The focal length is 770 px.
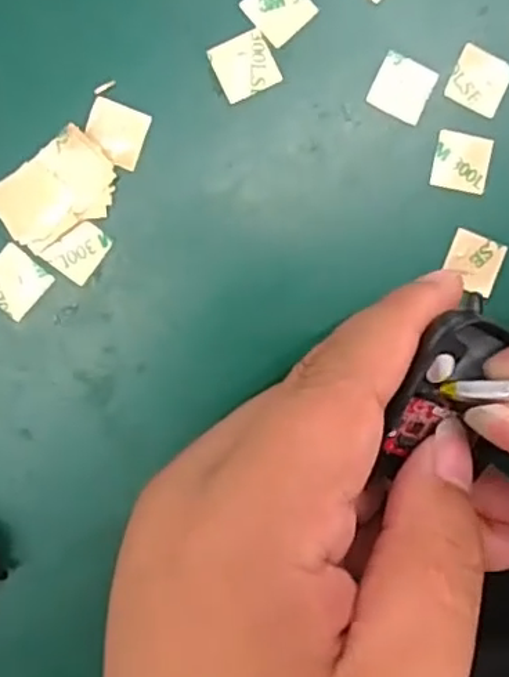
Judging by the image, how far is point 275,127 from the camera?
20.9 cm

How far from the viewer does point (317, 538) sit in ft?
0.472

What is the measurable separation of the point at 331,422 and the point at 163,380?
0.072 m

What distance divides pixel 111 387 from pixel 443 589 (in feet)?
0.334

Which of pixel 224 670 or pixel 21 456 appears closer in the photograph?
pixel 224 670

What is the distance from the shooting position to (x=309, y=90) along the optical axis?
20.8 cm

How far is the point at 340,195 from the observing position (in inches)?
8.31

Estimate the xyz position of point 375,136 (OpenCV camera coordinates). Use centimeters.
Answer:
(3.3, -5.5, 20.9)

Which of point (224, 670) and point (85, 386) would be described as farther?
point (85, 386)

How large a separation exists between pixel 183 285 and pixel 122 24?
0.231 feet

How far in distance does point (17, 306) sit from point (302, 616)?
4.49 inches

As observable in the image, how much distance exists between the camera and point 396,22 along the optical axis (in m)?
0.207

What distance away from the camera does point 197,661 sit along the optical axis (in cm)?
14.5

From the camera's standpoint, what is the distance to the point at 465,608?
15.5cm

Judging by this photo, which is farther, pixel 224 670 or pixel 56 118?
pixel 56 118

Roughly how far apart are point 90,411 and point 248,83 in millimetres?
98

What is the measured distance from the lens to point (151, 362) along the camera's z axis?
0.209m

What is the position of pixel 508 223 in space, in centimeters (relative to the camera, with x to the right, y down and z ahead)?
(7.0, -3.2, 21.3)

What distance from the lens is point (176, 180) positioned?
0.680 ft

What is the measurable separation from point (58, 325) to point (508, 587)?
0.518 feet

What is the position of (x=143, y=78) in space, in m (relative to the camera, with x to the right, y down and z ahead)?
(-0.030, -0.069, 0.206)
